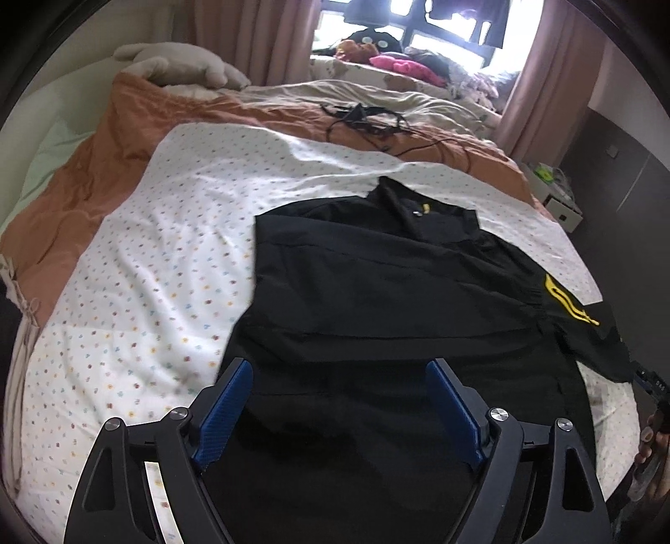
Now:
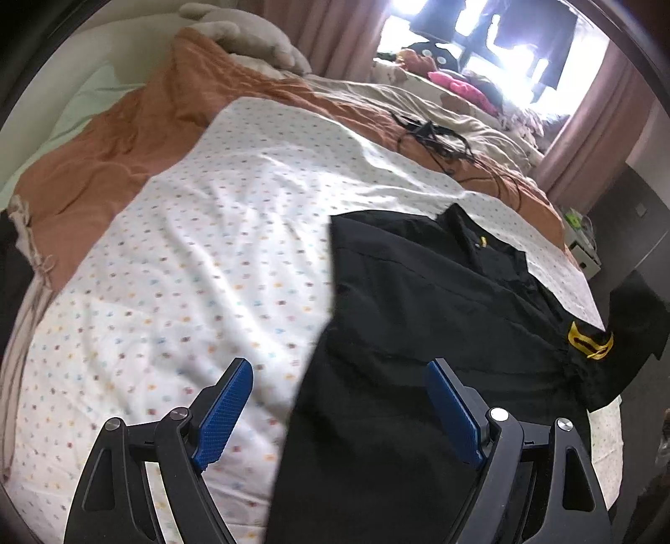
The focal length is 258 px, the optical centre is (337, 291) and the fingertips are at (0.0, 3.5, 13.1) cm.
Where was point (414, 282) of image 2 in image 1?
[333, 260]
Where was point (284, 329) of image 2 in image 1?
[209, 325]
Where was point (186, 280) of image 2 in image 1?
[134, 297]
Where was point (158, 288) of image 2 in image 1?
[114, 308]
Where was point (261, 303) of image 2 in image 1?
[191, 305]
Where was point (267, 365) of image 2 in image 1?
[193, 356]
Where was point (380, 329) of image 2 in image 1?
[295, 310]
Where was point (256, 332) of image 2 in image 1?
[186, 330]
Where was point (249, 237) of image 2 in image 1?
[183, 251]
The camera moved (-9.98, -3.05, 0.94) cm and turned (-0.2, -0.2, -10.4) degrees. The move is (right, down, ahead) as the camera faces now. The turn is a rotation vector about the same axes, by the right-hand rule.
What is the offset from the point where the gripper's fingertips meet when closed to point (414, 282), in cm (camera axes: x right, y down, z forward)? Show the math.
In image 1: (333, 260)
Lens distortion: small
Corrected for the turn = (333, 260) rotated by (0.2, 0.2, 10.4) degrees = (340, 259)
Parallax in x = 340 - 414 = -74 px
Pixels from centre = 340 - 337 = 3 px
Depth = (focal length × move right - pixels from centre × move ahead) / parallax = (258 × (-9.98) - 3 × 0.94) / (-74) = (-2574.84 - 2.82) / (-74) = -2577.66 / (-74) = 34.8 cm
Right of the camera ≈ 10.8 cm
Down from the camera ≈ -1.3 cm
From the fingertips = (right, down, depth) - fingertips = (10.8, -1.3, 34.8) - (0.0, 3.5, 13.1) = (10.8, -4.8, 21.7) cm
Between the fingers? no
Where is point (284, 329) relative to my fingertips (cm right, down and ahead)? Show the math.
In image 1: (209, 325)
Lens distortion: too large to triangulate
Estimated depth ≈ 27.5 cm
Right of the camera ≈ -5.8 cm
Down from the camera ≈ 4.2 cm
From the fingertips = (right, down, depth) - fingertips = (-5.8, 4.2, 27.5) - (0.0, 3.5, 13.1) = (-5.8, 0.7, 14.4) cm
Between the fingers? no
